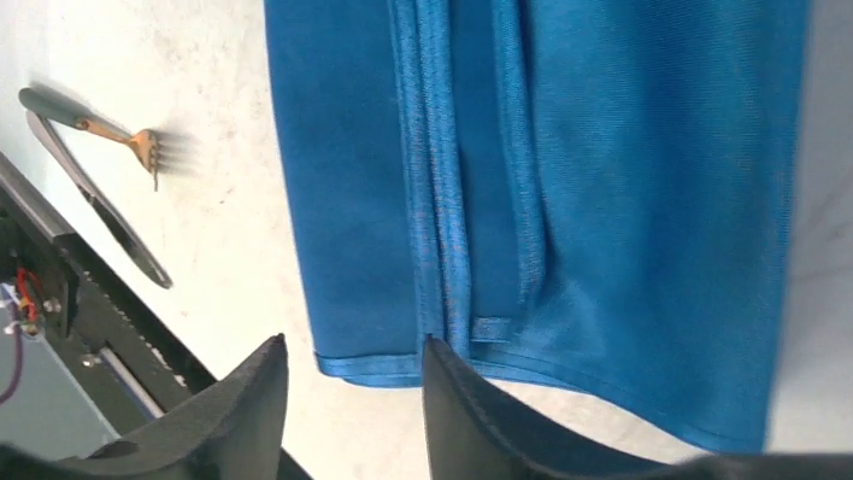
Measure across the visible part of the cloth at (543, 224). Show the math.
Physical size ≈ 15.4 cm
Endpoints: (293, 224), (788, 224)
Apparent size = 788 - 293 = 495 px
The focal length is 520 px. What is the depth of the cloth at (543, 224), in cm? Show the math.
Depth = focal length * physical size / apparent size = 520 * 15.4 / 495 = 16.2 cm
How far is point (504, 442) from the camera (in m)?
0.077
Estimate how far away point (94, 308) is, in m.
0.407
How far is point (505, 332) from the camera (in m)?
0.191
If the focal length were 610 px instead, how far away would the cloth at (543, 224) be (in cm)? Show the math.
Depth = focal length * physical size / apparent size = 610 * 15.4 / 495 = 19.0 cm
